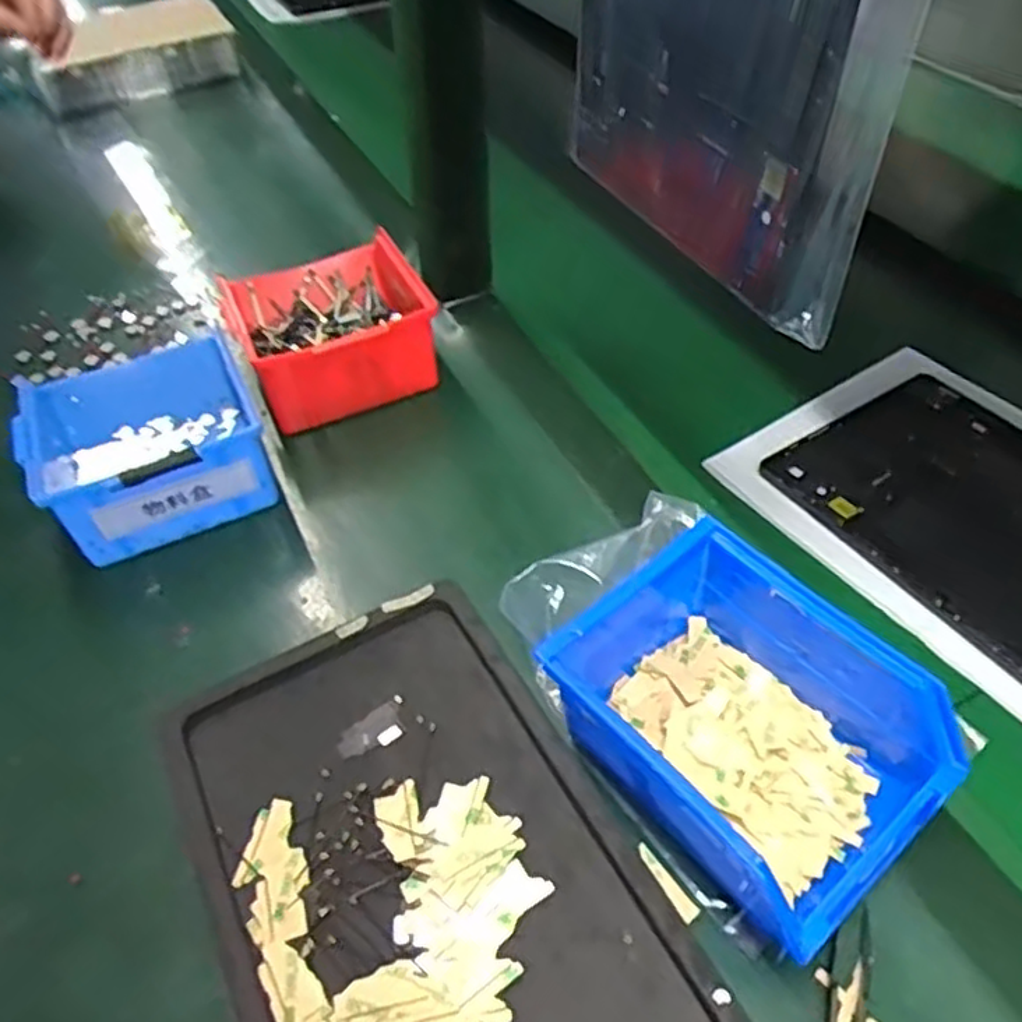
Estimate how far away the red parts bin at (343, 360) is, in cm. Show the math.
Edge pixels: (247, 359), (437, 299)
Physical size ≈ 13.8 cm
Size in pixels = √((437 - 247)² + (359 - 299)²) = 199 px
Focal length ≈ 830 px
Depth = focal length · physical size / size in pixels = 830 · 13.8 / 199 = 57.6 cm
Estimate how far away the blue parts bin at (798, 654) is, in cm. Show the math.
Edge pixels: (621, 581), (891, 866)
Physical size ≈ 16.4 cm
Size in pixels = √((891 - 621)² + (866 - 581)²) = 393 px
Depth = focal length · physical size / size in pixels = 830 · 16.4 / 393 = 34.6 cm
